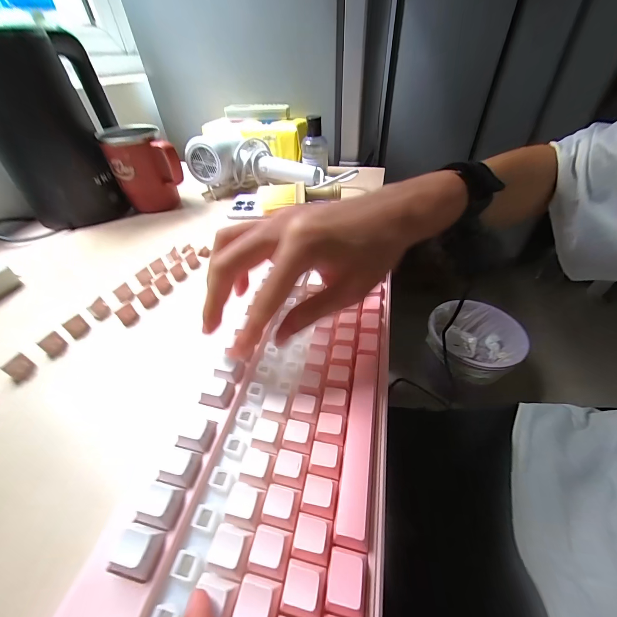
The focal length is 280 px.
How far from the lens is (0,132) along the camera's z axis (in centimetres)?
34.6

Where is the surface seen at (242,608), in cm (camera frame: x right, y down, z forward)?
(-2.8, 12.8, 12.1)

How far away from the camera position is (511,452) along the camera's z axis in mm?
349

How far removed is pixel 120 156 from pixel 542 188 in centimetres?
52.2

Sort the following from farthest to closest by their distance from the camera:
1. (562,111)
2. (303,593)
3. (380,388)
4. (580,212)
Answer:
1. (562,111)
2. (580,212)
3. (380,388)
4. (303,593)

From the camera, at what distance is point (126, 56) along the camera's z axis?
0.71 m

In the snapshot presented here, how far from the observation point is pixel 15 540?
0.17 metres

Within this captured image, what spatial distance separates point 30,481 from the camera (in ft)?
0.65

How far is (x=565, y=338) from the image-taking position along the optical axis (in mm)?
1189

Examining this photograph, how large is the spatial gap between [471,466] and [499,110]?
142.8 cm

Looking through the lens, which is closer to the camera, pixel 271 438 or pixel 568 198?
pixel 271 438

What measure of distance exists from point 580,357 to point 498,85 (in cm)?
114.4

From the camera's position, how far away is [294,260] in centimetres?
15.6

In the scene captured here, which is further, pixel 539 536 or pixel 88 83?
pixel 88 83

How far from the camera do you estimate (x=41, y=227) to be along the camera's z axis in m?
0.44

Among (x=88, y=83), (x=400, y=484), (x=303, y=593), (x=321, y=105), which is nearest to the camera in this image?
(x=303, y=593)

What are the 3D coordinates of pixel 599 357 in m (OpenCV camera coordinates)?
(1.176, 0.200, 1.145)

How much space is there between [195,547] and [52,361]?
22.3 centimetres

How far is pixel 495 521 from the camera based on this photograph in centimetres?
32.4

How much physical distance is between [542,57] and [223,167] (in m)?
1.32

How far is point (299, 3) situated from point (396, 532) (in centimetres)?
77.4

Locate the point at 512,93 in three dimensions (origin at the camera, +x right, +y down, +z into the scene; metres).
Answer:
(0.810, -0.852, 1.122)

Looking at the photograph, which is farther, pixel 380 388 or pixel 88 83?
pixel 88 83
